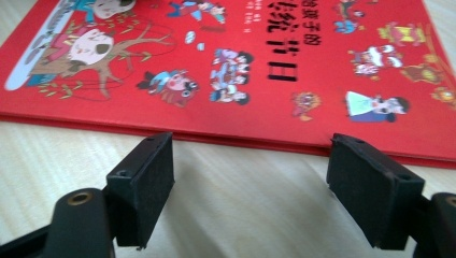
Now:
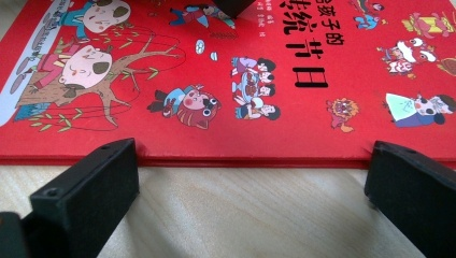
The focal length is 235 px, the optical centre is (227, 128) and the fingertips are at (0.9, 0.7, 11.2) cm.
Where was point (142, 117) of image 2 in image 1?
[131, 93]
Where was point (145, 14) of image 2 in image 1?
[147, 5]
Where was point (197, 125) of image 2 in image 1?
[176, 103]
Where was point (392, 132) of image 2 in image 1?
[346, 125]
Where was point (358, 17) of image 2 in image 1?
[338, 22]
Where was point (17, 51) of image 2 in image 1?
[35, 29]
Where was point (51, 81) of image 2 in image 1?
[59, 56]
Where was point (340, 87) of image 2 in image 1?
[307, 82]
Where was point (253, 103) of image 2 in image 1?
[227, 89]
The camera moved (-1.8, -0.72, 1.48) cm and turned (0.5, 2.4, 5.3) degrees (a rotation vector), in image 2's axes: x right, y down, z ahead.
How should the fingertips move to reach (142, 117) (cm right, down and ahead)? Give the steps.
Match in image 1: (131, 93)
Lens distortion: small
Without the rotation = (131, 93) rotated by (-0.5, -2.4, -5.3) degrees = (117, 104)
Disparity in x = 117 − 142 = -25 px
Pixels from centre = 117 − 227 = -110 px
Depth = (focal length × move right − pixels from centre × move ahead) ÷ disparity = (235 × (-1.8) − (-110) × 1.48) ÷ (-25) = (-423 − (-162.8)) ÷ (-25) = -260.2 ÷ (-25) = 10.4 cm
Right of the camera = (x − centre x) × depth ÷ focal length = (142 − 227) × 10.4 ÷ 235 = -3.8 cm
Down from the camera = (y − centre y) × depth ÷ focal length = (117 − 128) × 10.4 ÷ 235 = -0.5 cm
From the fingertips = (right, down, depth) − fingertips = (-3.8, -0.5, 10.4) − (0.9, 0.7, 11.2) = (-4.7, -1.2, -0.8) cm
Would the fingertips close on that exact spot? maybe
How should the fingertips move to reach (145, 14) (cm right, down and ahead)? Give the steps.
Match in image 1: (147, 5)
Lens distortion: small
Without the rotation = (147, 5) rotated by (-0.5, -2.4, -5.3) degrees = (125, 14)
Disparity in x = 125 − 145 = -20 px
Pixels from centre = 125 − 227 = -102 px
Depth = (focal length × move right − pixels from centre × move ahead) ÷ disparity = (235 × (-1.8) − (-102) × 1.48) ÷ (-20) = (-423 − (-150.96)) ÷ (-20) = -272.04 ÷ (-20) = 13.6 cm
Right of the camera = (x − centre x) × depth ÷ focal length = (145 − 227) × 13.6 ÷ 235 = -4.7 cm
Down from the camera = (y − centre y) × depth ÷ focal length = (14 − 128) × 13.6 ÷ 235 = -6.6 cm
From the fingertips = (right, down, depth) − fingertips = (-4.7, -6.6, 13.6) − (0.9, 0.7, 11.2) = (-5.6, -7.3, 2.4) cm
Would the fingertips close on that exact spot? no
